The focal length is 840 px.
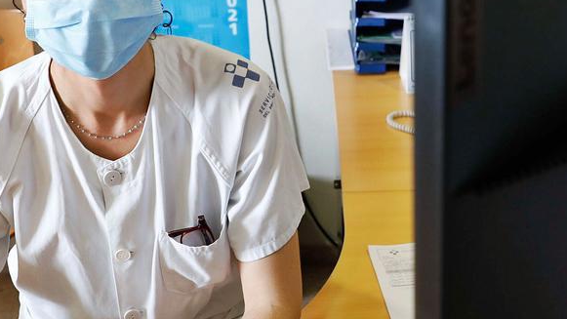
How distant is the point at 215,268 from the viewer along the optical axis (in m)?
1.30

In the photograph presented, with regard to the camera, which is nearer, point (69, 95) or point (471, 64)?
point (471, 64)

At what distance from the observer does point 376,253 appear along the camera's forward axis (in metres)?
1.32

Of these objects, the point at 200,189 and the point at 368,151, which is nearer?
the point at 200,189

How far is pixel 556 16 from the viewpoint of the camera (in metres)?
0.37

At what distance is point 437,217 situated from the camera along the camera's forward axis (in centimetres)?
35

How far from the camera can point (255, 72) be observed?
1.30 metres

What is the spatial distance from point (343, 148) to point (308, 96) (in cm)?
94

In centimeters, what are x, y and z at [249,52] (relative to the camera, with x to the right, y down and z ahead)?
(-10, -33, 265)

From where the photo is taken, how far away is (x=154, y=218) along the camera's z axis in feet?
4.17

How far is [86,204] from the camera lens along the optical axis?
1265 millimetres

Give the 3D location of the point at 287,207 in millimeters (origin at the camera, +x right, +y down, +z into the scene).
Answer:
(7, 71, 1259)

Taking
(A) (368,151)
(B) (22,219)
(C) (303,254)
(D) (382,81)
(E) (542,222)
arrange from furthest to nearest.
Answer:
1. (C) (303,254)
2. (D) (382,81)
3. (A) (368,151)
4. (B) (22,219)
5. (E) (542,222)

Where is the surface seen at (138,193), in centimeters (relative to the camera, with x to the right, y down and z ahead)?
(-21, 5, 126)

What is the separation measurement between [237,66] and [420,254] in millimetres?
970

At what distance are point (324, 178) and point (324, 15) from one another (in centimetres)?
56

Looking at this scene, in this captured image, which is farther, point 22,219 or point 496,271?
point 22,219

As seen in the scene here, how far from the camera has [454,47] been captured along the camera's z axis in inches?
12.5

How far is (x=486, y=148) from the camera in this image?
14.0 inches

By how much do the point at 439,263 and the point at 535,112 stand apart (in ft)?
0.29

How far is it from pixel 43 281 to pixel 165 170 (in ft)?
0.84

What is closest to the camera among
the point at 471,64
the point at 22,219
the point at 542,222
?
the point at 471,64

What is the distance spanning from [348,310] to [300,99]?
1.59 meters
